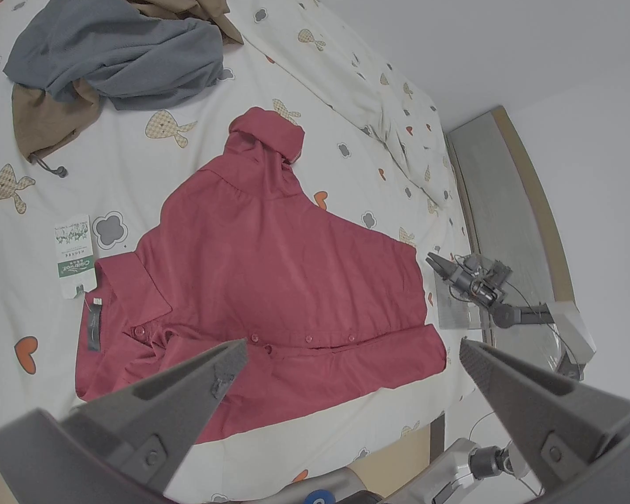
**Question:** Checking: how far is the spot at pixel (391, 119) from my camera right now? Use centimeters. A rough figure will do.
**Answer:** 60cm.

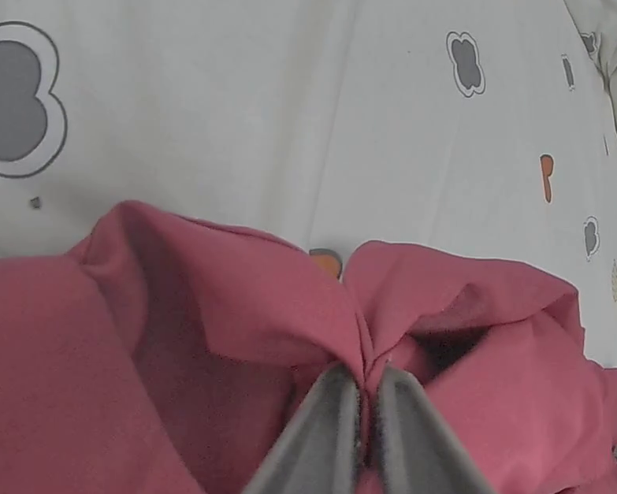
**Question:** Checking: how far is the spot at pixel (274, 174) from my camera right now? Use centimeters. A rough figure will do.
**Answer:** 14cm.

